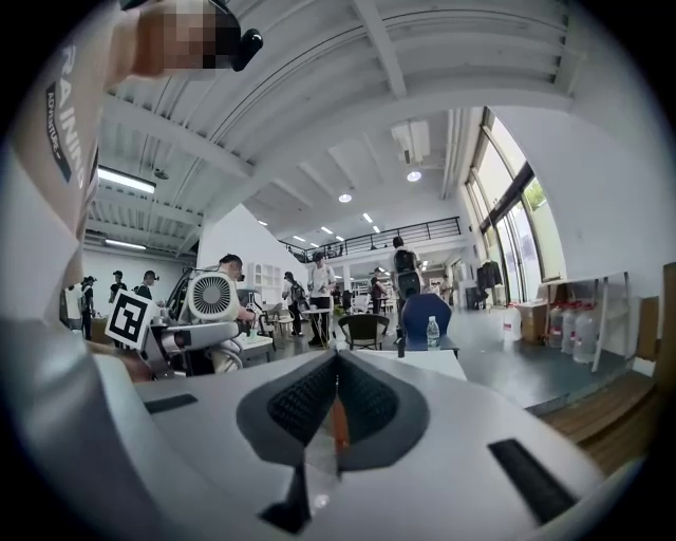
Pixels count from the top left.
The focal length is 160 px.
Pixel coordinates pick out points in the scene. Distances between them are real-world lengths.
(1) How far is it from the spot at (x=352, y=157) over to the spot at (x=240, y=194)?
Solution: about 522.8cm
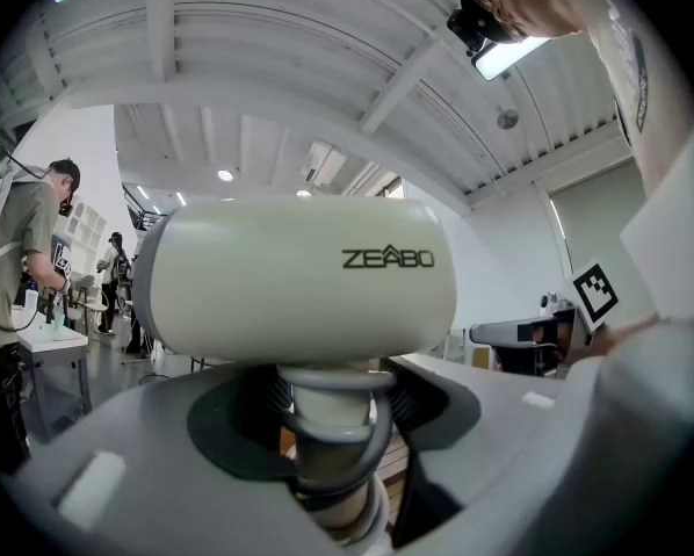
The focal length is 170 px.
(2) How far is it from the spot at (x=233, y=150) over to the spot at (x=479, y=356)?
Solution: about 862.3cm
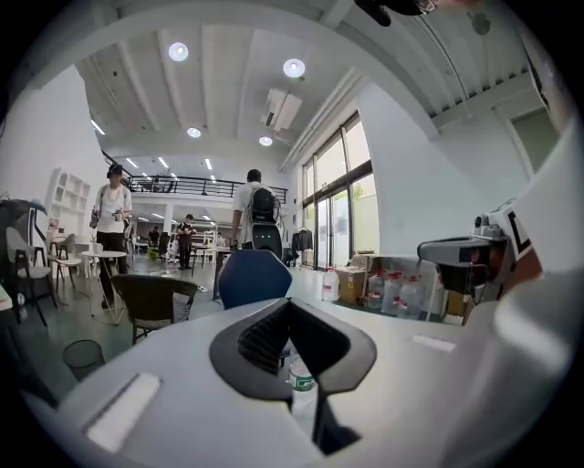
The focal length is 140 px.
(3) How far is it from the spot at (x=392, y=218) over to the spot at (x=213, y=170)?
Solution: about 751.9cm
